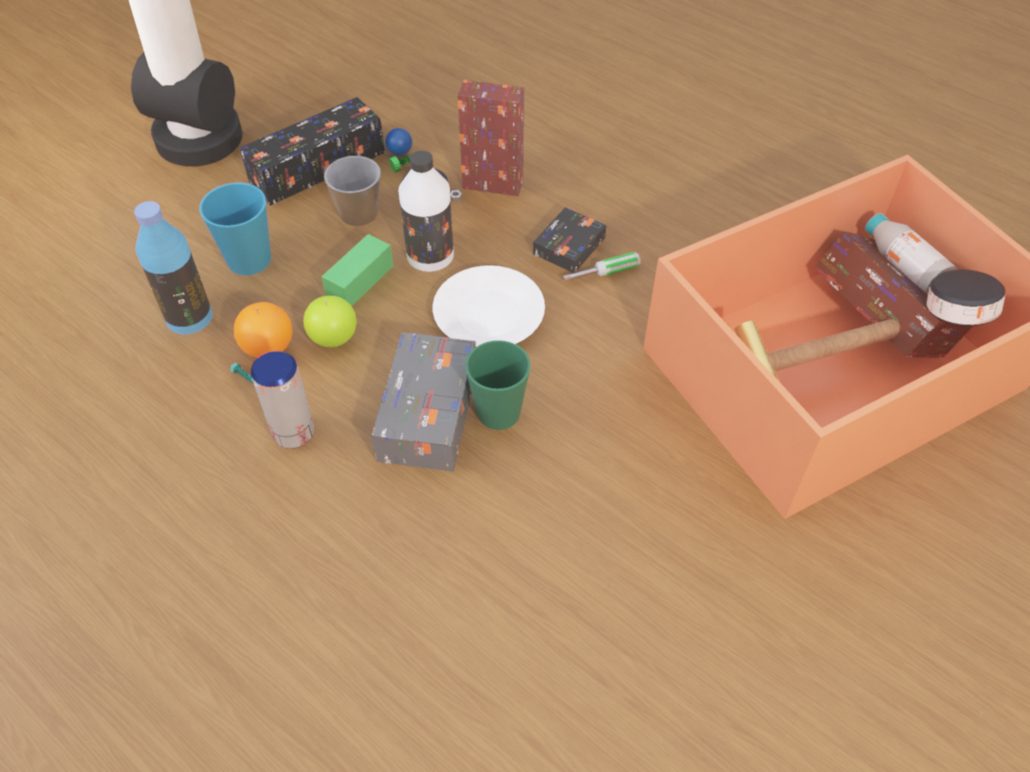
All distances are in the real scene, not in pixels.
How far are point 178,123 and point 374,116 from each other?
11.83 inches

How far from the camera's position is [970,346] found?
131.3 cm

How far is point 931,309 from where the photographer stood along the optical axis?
1199 mm

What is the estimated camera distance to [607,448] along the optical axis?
3.986 feet

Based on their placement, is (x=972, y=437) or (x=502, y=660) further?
(x=972, y=437)

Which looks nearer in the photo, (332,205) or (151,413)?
(151,413)

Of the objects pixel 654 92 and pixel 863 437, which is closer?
pixel 863 437

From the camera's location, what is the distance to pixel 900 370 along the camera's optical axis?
4.222 feet

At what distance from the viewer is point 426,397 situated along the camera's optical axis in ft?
3.90

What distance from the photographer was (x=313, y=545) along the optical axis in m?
1.13

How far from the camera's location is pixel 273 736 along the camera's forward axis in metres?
1.00

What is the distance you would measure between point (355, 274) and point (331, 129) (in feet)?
0.95

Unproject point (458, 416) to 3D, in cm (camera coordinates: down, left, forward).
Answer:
(3.7, 6.8, 117.7)

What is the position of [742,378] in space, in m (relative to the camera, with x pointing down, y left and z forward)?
(-0.008, -0.260, 1.112)

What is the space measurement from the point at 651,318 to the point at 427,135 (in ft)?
1.84

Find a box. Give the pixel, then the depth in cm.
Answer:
[569,239], 140.2 cm

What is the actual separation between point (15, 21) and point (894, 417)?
5.457 ft

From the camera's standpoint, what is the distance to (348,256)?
1357mm
